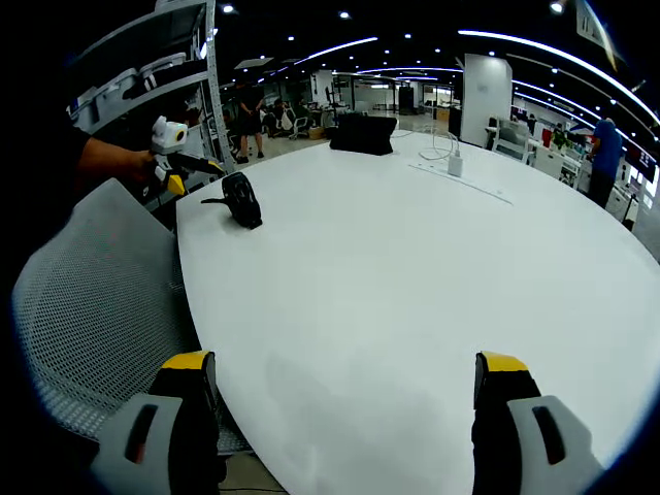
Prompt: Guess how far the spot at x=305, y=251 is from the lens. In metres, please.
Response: 0.298

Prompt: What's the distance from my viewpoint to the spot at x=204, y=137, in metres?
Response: 1.222

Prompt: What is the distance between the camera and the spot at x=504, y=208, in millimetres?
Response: 364

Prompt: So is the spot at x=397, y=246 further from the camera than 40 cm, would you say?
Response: no

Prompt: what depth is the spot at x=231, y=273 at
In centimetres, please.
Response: 27.2

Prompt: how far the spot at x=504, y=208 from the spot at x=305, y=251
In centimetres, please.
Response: 41.6

